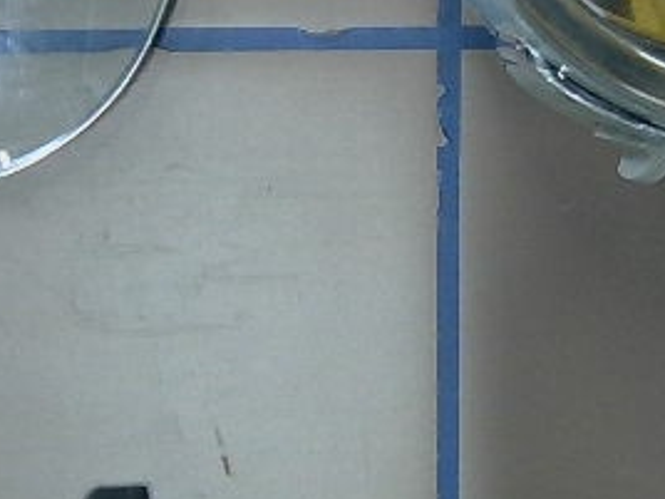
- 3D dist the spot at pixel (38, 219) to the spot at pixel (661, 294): 27.5 cm
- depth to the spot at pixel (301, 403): 52.7 cm
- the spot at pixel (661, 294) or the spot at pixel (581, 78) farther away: the spot at pixel (661, 294)
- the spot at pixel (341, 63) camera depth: 49.4 cm
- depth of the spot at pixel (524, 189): 49.9 cm
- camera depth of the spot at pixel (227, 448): 53.5 cm
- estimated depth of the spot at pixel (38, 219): 51.9 cm
